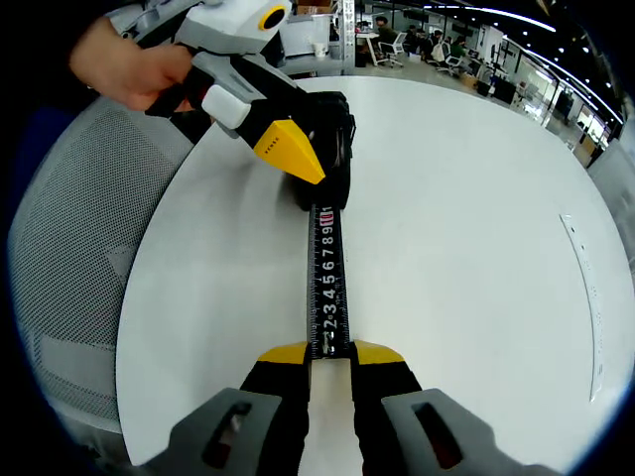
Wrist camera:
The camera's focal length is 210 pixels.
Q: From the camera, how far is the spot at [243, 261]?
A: 16.1 centimetres.
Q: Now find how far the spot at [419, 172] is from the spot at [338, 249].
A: 13.7 centimetres.
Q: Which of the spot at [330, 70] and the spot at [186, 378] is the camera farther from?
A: The spot at [330, 70].
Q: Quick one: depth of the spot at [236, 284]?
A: 15.1 centimetres.
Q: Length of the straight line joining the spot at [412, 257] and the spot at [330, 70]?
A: 97.5 centimetres.
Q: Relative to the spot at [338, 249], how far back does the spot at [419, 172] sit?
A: 6.3 centimetres.
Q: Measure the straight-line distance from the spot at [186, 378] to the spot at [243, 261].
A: 11.2 centimetres.
